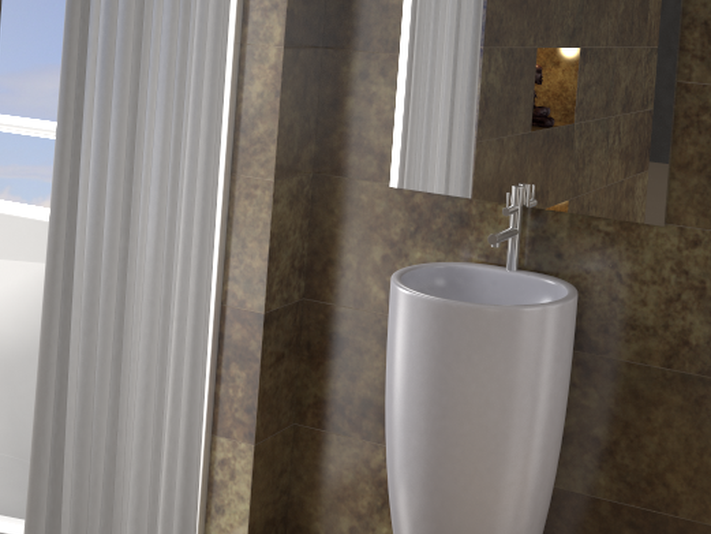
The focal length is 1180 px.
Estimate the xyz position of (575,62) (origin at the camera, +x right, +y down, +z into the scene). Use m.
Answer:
(0.56, -0.51, 2.95)

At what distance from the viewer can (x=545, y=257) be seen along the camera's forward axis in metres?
3.09

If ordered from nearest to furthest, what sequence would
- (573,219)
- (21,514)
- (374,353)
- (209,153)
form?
(209,153) → (573,219) → (374,353) → (21,514)

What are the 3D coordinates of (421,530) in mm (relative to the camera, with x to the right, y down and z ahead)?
(159, 597, 2923)

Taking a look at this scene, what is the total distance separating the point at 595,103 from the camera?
9.66ft

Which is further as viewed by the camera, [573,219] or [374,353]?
[374,353]

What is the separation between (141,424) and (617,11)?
1488 mm

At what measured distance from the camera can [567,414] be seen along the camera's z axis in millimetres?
3136

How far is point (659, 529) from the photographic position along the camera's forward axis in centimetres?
307

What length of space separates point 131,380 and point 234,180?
2.32 ft

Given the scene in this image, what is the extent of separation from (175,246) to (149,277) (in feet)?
0.34

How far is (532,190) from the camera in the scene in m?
3.07

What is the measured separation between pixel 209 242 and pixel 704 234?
1.20m

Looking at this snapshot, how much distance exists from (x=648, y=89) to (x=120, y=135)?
4.18ft

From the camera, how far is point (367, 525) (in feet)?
11.4

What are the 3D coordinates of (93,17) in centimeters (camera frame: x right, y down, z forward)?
(-54, -51, 243)

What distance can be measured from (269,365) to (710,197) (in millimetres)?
1279

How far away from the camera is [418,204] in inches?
128

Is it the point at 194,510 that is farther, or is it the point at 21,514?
the point at 21,514

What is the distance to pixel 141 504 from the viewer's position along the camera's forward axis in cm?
287

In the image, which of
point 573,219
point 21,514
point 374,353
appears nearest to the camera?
point 573,219

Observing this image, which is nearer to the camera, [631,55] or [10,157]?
[631,55]

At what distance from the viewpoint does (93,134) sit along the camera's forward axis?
8.27 feet
